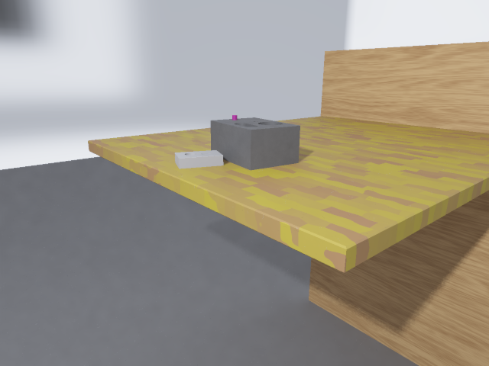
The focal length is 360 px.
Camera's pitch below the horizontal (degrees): 17
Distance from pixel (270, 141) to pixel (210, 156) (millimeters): 113
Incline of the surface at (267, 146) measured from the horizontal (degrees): 90
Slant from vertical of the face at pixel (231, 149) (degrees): 0
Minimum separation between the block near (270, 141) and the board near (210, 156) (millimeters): 13
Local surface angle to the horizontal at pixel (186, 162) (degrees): 90
